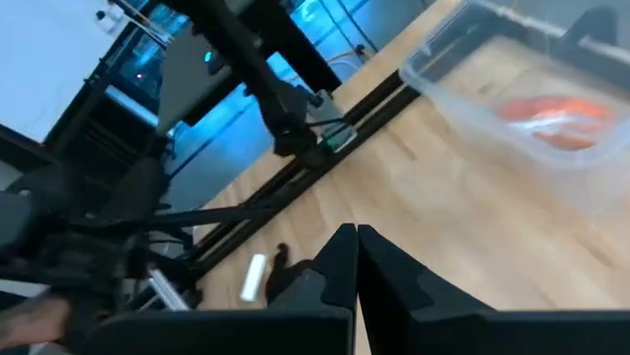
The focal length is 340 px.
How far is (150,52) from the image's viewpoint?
2.806m

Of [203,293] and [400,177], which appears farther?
[203,293]

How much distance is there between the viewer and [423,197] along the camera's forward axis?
1.582 ft

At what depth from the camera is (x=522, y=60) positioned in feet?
1.630

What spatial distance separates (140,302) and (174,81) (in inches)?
23.92

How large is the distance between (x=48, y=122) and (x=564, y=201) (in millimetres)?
2727

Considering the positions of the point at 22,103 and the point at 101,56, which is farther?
the point at 101,56

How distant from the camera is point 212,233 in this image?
71.8 cm

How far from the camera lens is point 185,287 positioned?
0.690 m

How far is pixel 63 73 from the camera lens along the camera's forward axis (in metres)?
2.327

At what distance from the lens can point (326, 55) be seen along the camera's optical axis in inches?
99.26

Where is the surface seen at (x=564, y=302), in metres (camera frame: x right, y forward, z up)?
(0.245, 0.325, -0.122)

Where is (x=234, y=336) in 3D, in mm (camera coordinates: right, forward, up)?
(-8, 35, -16)

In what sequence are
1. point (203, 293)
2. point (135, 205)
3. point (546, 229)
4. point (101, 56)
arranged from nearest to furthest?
point (546, 229) → point (203, 293) → point (135, 205) → point (101, 56)

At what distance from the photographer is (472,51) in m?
0.565

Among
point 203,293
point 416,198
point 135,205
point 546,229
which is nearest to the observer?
point 546,229

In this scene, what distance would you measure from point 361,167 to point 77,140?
254.4 cm

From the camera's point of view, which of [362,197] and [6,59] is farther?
[6,59]

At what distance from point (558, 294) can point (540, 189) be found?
121mm

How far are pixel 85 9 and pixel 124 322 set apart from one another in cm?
318.2

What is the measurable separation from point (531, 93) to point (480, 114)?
0.210 meters

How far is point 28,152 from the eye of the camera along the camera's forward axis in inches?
86.59

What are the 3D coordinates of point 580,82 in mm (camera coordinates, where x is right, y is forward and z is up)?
(341, 427, 122)
